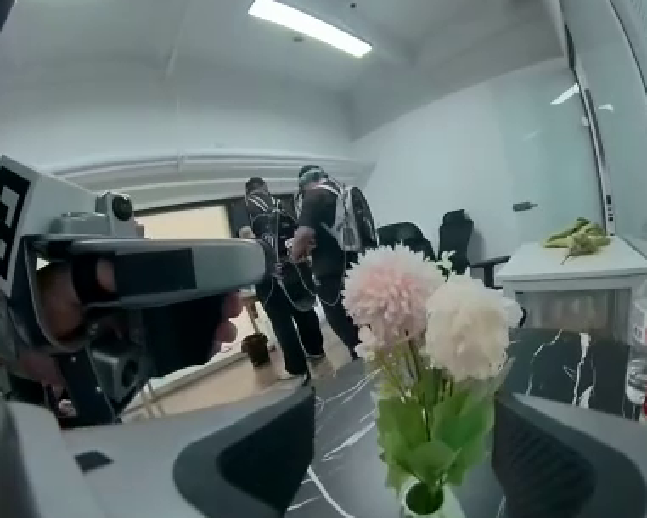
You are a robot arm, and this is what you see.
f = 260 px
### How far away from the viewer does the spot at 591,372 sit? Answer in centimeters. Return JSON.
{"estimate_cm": 26.5}

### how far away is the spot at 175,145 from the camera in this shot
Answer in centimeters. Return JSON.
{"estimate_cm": 259.2}

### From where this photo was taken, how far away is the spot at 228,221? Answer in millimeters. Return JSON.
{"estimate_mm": 3324}

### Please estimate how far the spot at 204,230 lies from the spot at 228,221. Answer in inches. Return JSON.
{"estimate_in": 12.1}

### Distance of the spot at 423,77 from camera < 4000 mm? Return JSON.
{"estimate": true}

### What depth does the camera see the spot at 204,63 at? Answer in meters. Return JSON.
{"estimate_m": 2.637}

